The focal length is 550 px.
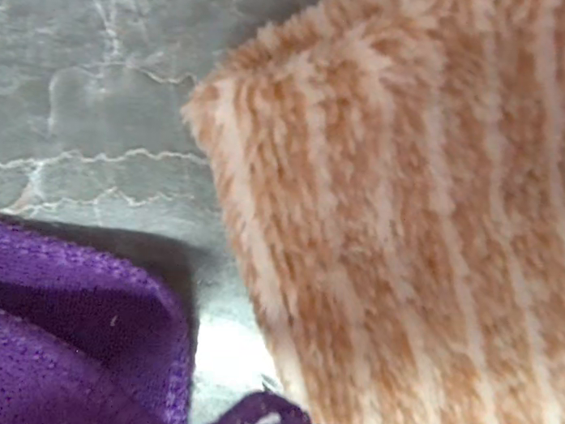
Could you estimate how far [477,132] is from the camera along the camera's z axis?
0.105 metres

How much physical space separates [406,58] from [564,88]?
1.25 inches

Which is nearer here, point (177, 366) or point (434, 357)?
point (434, 357)

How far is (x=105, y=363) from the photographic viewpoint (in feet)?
0.465

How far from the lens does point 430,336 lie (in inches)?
4.66

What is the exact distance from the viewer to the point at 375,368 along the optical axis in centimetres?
12.0

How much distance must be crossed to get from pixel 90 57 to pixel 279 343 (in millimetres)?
72

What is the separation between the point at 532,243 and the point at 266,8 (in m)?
0.074

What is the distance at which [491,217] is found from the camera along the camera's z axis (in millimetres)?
111

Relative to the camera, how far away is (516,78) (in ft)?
0.332

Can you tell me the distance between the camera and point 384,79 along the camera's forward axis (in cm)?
10.1

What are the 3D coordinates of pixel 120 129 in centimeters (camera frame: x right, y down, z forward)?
(-3.7, -1.8, 12.8)

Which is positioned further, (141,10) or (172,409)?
(172,409)

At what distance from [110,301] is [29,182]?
0.107 feet

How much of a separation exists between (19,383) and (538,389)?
121 millimetres

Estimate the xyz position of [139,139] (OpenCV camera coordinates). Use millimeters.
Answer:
(-33, -16, 128)

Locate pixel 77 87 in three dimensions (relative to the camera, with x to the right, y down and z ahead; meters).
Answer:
(-0.047, -0.027, 0.125)

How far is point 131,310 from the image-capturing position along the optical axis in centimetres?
13.7

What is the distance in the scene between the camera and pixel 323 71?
101 mm

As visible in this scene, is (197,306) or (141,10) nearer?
(141,10)

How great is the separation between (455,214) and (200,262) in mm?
62
